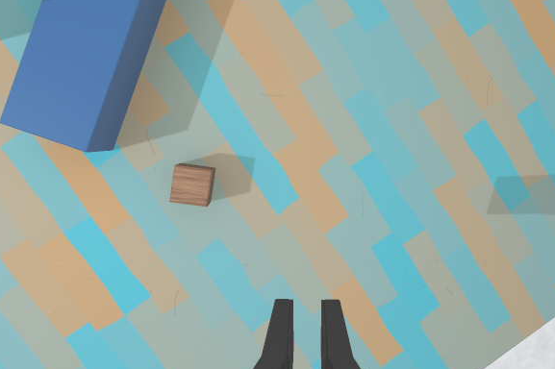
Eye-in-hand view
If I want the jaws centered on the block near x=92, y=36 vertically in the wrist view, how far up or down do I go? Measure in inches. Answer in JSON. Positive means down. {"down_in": -3.9}
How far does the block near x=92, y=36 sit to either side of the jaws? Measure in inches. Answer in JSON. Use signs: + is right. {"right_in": -4.2}
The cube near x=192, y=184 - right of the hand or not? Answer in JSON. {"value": false}
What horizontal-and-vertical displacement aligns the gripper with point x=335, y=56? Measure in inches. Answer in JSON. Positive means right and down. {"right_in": 0.7, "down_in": -3.4}
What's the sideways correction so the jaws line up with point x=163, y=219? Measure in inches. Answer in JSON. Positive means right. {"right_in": -3.5}
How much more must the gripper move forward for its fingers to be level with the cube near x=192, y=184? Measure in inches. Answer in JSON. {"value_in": 3.6}
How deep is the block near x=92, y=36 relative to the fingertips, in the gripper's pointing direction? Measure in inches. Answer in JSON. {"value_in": 3.5}
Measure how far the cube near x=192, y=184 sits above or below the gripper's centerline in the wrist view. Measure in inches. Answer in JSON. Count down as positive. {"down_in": -0.8}
